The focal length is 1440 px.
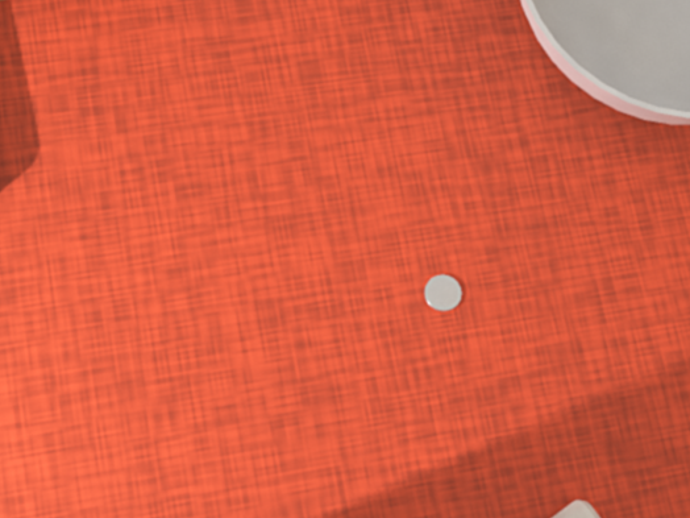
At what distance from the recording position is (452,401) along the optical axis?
2.335 ft

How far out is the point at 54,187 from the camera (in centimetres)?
72.8

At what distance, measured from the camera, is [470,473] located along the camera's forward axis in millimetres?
702

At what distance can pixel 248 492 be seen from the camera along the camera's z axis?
0.690m

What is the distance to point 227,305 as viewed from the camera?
2.352 feet
